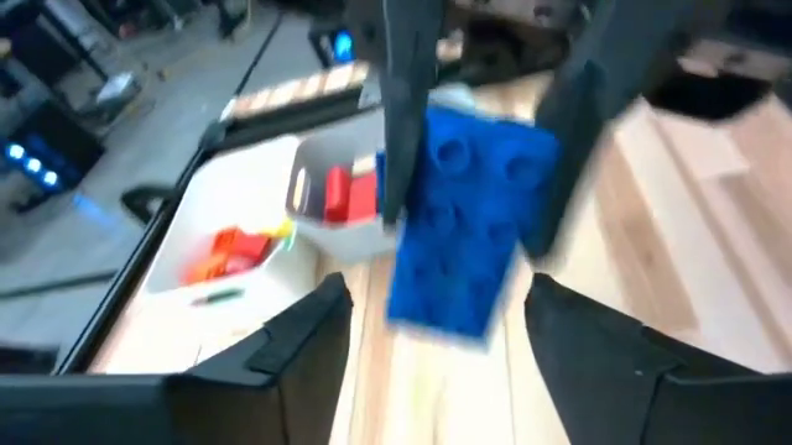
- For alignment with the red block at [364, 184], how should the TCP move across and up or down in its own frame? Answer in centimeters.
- Move the gripper 4.7cm left and 4.5cm down.
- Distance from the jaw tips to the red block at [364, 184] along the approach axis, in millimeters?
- 301mm ahead.
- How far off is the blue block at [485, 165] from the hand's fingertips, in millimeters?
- Around 39mm to the blue block at [485, 165].
